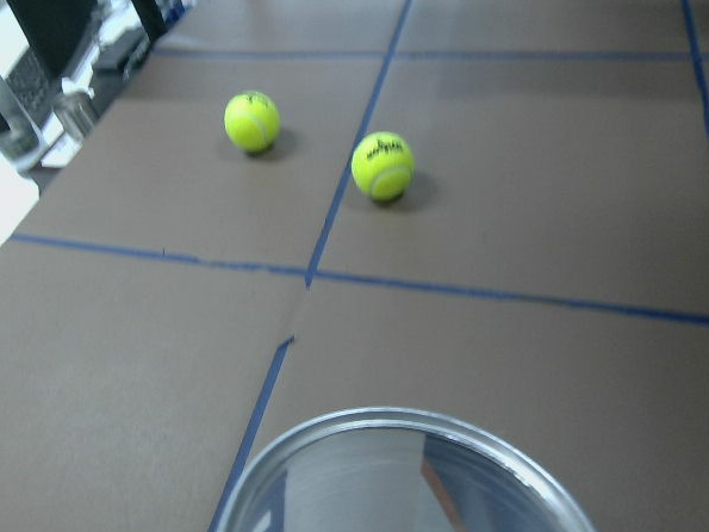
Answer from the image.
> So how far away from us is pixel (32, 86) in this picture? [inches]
Close to 41.7 in.
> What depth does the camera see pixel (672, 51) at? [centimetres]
72.7 cm from the camera.
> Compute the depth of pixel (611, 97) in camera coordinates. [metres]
I'd estimate 0.686 m.
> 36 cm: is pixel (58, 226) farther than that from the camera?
Yes
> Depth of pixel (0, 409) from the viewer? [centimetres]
52.4 cm or so.
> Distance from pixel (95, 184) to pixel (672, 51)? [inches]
roughly 30.5 in
